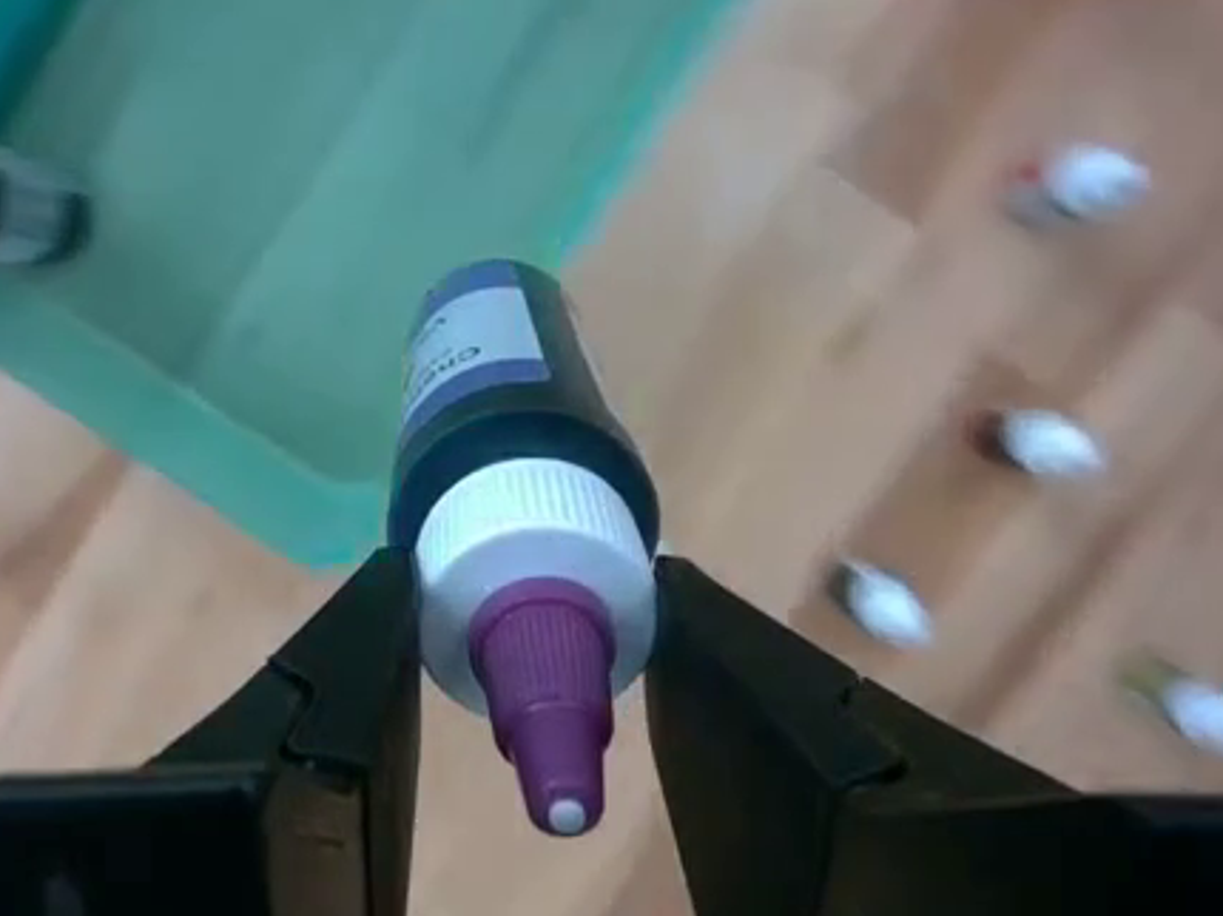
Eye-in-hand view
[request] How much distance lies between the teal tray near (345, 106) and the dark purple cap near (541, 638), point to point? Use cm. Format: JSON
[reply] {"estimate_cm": 25.8}
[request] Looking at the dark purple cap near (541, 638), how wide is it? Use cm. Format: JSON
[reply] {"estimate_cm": 1.1}
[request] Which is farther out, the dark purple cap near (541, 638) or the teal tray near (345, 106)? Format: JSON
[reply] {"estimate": "teal tray"}
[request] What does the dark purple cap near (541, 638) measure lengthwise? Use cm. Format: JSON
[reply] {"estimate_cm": 2.4}
